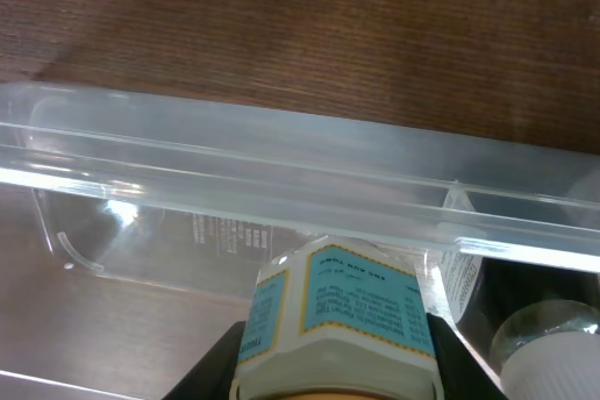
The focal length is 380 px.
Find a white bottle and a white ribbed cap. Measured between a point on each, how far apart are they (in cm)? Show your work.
White bottle: pixel (337, 341), depth: about 7.0 cm
White ribbed cap: pixel (572, 375), depth: about 7.9 cm
Difference in the image plane: about 5.2 cm
Depth difference = 7.9 - 7.0 = 0.9 cm
Total distance = sqrt(difference in the image plane^2 + depth difference^2) = sqrt(5.2^2 + 0.9^2) = 5.3 cm
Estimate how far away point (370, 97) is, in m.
0.16
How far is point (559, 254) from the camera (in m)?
0.09
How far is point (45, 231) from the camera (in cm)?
21.6
